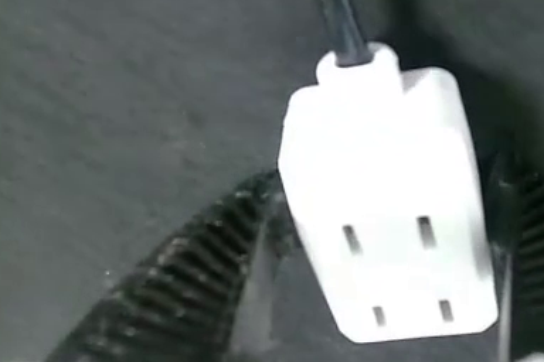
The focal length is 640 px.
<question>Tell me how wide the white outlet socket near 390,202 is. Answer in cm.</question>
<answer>3.3</answer>
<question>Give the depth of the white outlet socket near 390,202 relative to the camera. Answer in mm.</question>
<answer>109</answer>
